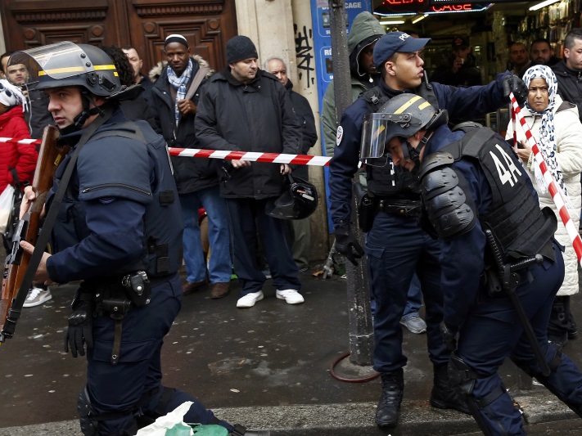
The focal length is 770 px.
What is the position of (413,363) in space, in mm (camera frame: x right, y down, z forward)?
(801, 951, 5053)

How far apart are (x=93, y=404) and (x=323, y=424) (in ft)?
4.64

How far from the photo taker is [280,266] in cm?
655

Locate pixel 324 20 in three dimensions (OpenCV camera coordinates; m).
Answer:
(0.33, -1.92, 7.49)

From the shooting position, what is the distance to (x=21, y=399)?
16.1ft

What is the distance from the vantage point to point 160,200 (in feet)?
11.0

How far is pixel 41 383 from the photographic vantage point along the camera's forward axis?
514cm

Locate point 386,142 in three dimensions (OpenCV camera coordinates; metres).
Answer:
(0.43, -0.34, 3.45)

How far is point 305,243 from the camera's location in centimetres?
750

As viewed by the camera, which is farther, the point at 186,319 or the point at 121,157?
the point at 186,319

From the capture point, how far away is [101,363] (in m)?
3.30

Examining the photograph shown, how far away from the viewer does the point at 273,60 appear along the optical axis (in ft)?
23.6

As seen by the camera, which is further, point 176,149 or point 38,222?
point 176,149

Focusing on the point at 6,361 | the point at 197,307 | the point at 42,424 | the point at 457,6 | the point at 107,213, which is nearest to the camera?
the point at 107,213

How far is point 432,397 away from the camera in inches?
174

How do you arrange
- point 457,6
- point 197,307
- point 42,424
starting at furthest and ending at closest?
point 457,6
point 197,307
point 42,424

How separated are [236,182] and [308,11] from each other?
2.17 m

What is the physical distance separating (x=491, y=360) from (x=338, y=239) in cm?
130

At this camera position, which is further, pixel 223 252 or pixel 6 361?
pixel 223 252

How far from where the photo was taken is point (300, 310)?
6314 mm

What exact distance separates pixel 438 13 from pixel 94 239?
675cm

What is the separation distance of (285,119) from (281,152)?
11.1 inches

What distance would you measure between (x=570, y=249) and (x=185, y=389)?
266 centimetres
